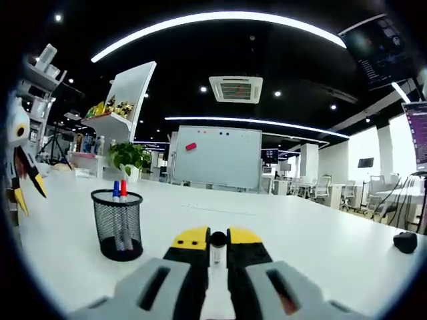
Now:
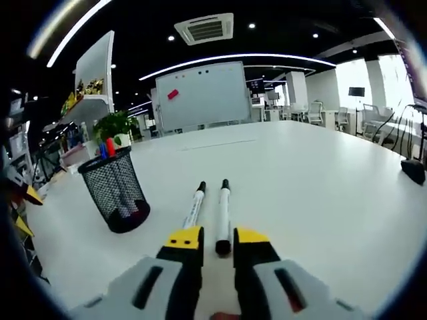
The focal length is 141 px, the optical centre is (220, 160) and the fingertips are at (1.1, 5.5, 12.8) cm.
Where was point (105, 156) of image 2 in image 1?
[117, 193]
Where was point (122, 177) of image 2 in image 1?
[127, 219]
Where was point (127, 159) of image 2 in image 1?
[136, 207]
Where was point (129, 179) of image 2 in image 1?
[133, 222]
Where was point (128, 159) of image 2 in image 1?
[137, 208]
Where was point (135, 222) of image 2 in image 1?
[126, 257]
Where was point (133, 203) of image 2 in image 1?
[130, 240]
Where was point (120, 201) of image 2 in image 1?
[119, 236]
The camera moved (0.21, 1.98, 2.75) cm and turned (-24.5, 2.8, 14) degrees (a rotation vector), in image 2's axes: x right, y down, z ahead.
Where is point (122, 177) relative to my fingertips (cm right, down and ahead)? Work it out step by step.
Match in image 1: (127, 219)
Lens distortion: too large to triangulate
Estimated depth ≈ 13.6 cm
Right of the camera ≈ -11.7 cm
Down from the camera ≈ 2.0 cm
Offset = (right, down, depth) − fingertips = (-11.7, 2.0, 13.6) − (1.1, 5.5, 12.8) = (-12.8, -3.5, 0.8) cm
If I closed now, would that point be between the fingertips? no
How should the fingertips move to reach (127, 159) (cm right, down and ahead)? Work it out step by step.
Match in image 1: (136, 207)
Lens distortion: too large to triangulate
Estimated depth ≈ 14.6 cm
Right of the camera ≈ -11.6 cm
Down from the camera ≈ -0.1 cm
Offset = (right, down, depth) − fingertips = (-11.6, -0.1, 14.6) − (1.1, 5.5, 12.8) = (-12.7, -5.6, 1.8) cm
If I closed now, would that point be between the fingertips? no
